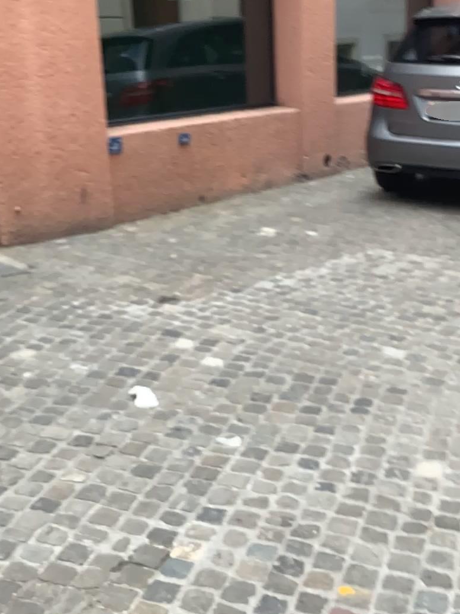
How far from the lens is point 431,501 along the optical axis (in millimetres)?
3175

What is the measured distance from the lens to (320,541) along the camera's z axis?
2.92 metres

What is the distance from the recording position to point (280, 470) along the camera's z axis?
11.0ft

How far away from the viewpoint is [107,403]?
12.4 feet

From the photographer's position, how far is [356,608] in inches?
102

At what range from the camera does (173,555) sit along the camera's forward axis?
111 inches
